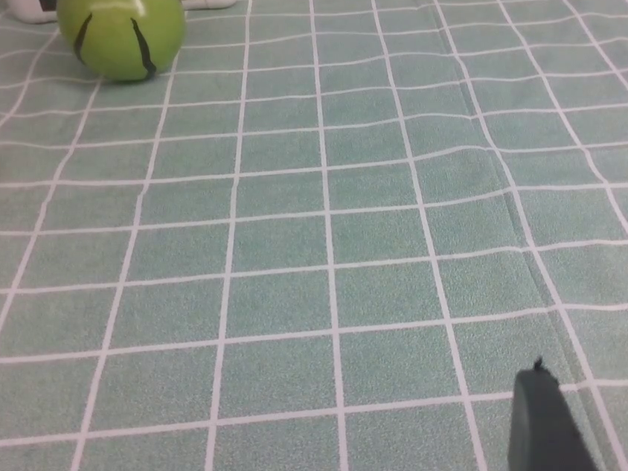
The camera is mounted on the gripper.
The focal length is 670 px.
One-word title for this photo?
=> Tablecloth
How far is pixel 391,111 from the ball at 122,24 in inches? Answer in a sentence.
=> The Euclidean distance from pixel 391,111 to the ball at 122,24 measures 6.6 inches.
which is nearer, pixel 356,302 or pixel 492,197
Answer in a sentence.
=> Weighing pixel 356,302 against pixel 492,197 for camera distance, the nearer is pixel 356,302.
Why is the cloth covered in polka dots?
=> It isn't; it has a grid pattern.
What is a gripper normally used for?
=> It is used for grasping and holding objects.
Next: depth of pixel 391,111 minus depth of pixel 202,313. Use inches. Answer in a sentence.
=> Depth-wise, pixel 391,111 exceeds pixel 202,313 by 4.4 inches.
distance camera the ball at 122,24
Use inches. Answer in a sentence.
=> The ball at 122,24 has a depth from the camera of 16.4 inches.
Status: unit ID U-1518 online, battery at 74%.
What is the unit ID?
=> U-1518
